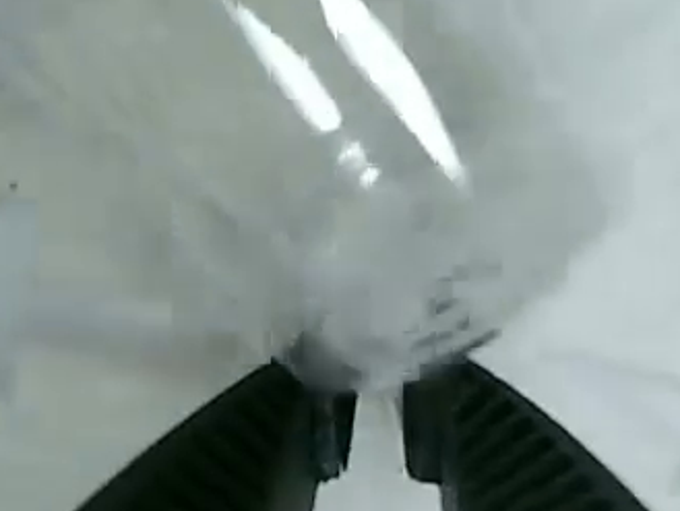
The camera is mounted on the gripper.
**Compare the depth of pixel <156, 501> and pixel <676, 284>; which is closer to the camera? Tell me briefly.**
Pixel <156, 501> is nearer.

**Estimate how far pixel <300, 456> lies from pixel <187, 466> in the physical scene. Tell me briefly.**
roughly 1.6 centimeters

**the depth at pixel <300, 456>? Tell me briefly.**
11.8 centimeters, roughly.

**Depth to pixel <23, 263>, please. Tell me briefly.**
Pixel <23, 263> sits about 12.4 centimeters away.

